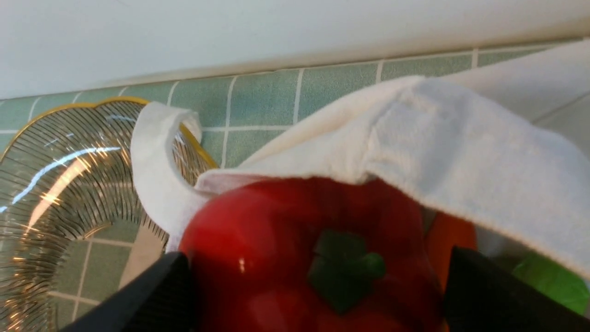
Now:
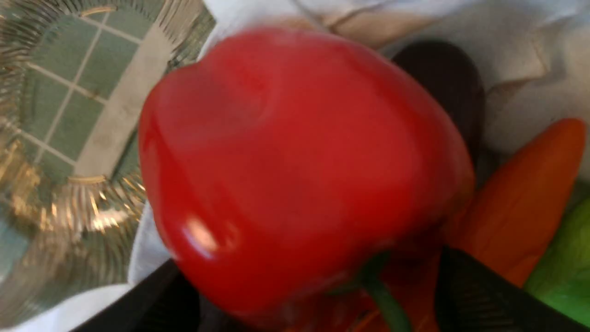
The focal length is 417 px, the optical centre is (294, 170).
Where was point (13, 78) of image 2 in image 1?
[40, 308]
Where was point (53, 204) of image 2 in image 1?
out of view
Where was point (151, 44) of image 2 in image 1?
[142, 245]
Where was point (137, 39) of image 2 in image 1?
[129, 244]
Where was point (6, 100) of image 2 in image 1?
[38, 329]
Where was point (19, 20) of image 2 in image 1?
[36, 257]
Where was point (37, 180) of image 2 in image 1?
out of view
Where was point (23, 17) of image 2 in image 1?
[39, 254]
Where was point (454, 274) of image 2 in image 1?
on the gripper
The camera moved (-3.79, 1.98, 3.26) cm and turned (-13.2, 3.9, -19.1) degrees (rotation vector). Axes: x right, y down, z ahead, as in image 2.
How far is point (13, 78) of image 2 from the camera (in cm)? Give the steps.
Match in image 1: (40, 308)
Lens distortion: small
With the camera's turn undone = (40, 308) rotated by (13.2, -3.9, 19.1) degrees = (-10, 117)
Shift in y = 117 - 78 = 39 px
Pixels from centre = 117 - 170 = -53 px
Depth = (focal length * move down - pixels from centre * move ahead) / shift = (417 * 1.98 - (-53) * 3.26) / 39 = (825.66 - (-172.78)) / 39 = 998.44 / 39 = 25.6 cm
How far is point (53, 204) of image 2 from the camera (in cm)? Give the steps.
Match in image 1: out of view, so can't triangulate
Estimated depth ≈ 23.5 cm
